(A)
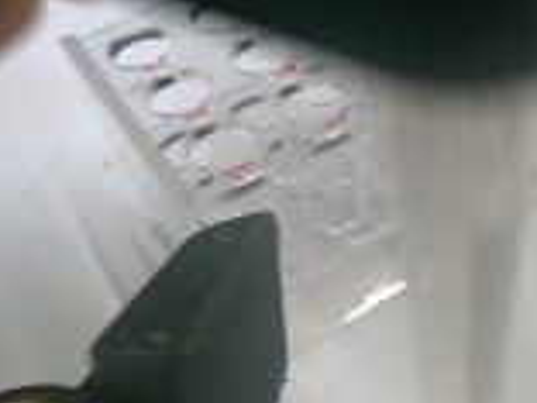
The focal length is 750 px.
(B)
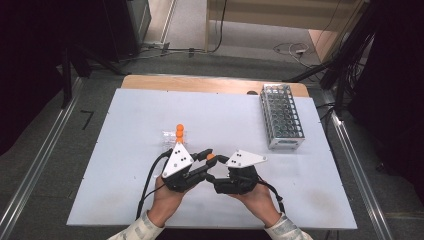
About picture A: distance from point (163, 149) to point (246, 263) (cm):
9.8
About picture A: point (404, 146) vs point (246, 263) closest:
point (246, 263)
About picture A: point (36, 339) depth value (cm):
24.7
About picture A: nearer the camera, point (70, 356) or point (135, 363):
point (135, 363)
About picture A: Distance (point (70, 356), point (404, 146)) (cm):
11.9
